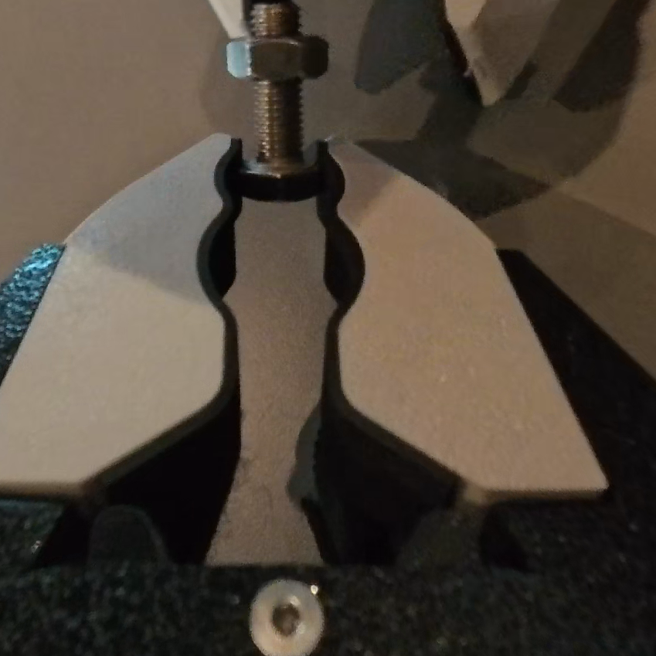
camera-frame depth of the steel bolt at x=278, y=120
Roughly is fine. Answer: About 11 cm.
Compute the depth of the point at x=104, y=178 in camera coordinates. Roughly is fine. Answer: 18 cm from the camera.
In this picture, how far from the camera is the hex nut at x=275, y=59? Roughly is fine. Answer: It's about 10 cm away.
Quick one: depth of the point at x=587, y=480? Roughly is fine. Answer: Roughly 7 cm.
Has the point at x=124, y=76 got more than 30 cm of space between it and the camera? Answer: no
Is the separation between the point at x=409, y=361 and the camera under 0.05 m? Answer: no
